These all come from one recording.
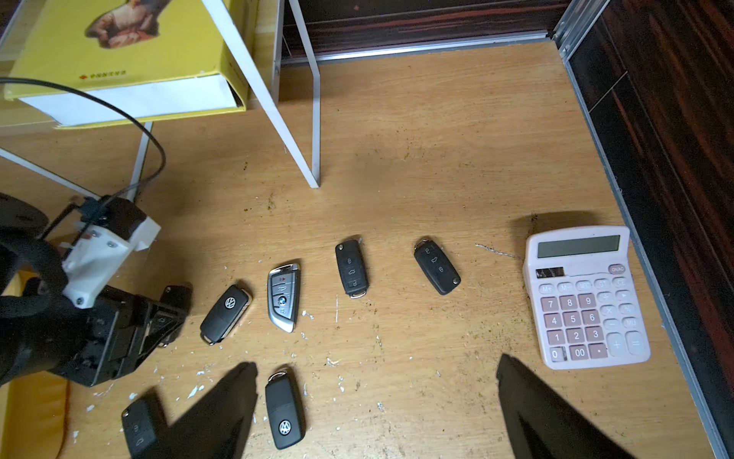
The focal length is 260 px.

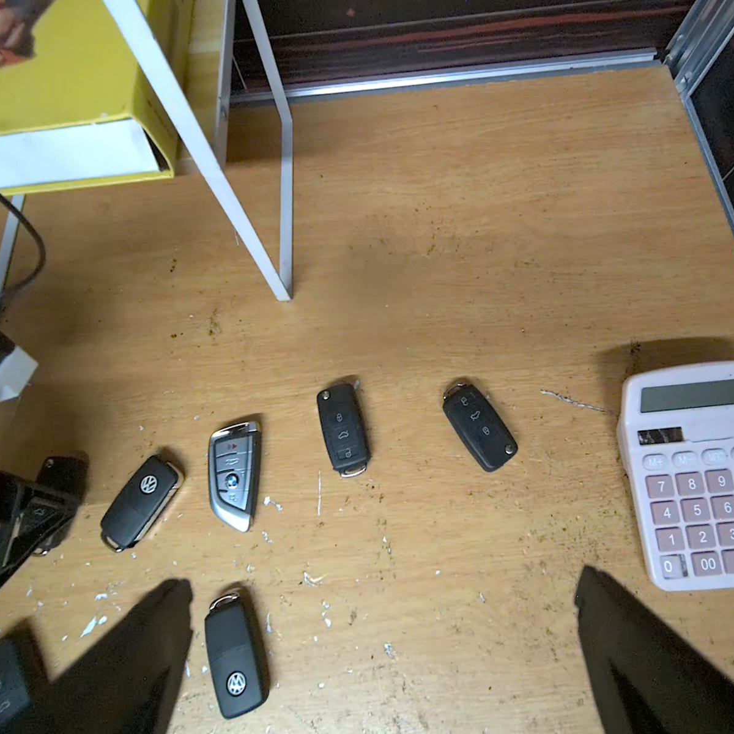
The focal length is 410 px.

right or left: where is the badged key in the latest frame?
left
